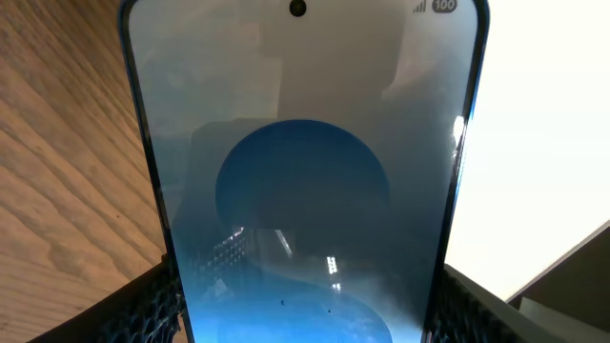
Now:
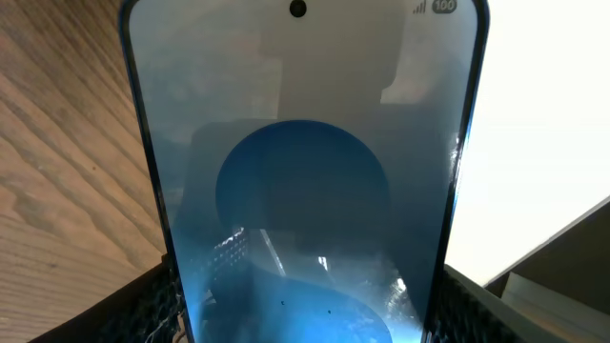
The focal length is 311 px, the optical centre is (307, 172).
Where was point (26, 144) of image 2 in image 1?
[62, 200]
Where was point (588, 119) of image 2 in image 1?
[579, 149]
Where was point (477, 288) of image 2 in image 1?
on the gripper
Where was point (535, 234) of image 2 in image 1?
[541, 259]
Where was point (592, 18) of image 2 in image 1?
[570, 61]
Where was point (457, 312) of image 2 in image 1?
on the gripper
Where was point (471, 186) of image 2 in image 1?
[474, 212]
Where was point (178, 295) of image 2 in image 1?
on the gripper
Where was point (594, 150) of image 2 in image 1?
[588, 177]
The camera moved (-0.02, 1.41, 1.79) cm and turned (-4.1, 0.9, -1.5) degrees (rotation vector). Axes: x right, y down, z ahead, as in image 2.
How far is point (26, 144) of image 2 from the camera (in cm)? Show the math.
Match in image 1: (62, 200)
Lens distortion: small
With the camera's turn undone = (62, 200) rotated by (4.1, -0.9, 1.5) degrees = (54, 171)
Parallax in x = 54 − 26 = 28 px
Pixels from centre = 54 − 307 = -253 px
Depth = (focal length × move right − pixels from centre × move ahead) ÷ parallax = (311 × (-0.02) − (-253) × 1.79) ÷ 28 = (-6.22 − (-452.87)) ÷ 28 = 446.65 ÷ 28 = 16.0 cm
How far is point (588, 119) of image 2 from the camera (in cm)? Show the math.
Match in image 1: (579, 149)
Lens distortion: small
With the camera's turn undone = (579, 149) rotated by (4.1, -0.9, 1.5) degrees = (573, 134)
Parallax in x = 573 − 588 = -15 px
Pixels from centre = 573 − 307 = 266 px
Depth = (focal length × move right − pixels from centre × move ahead) ÷ parallax = (311 × (-0.02) − 266 × 1.79) ÷ (-15) = (-6.22 − 476.14) ÷ (-15) = -482.36 ÷ (-15) = 32.2 cm
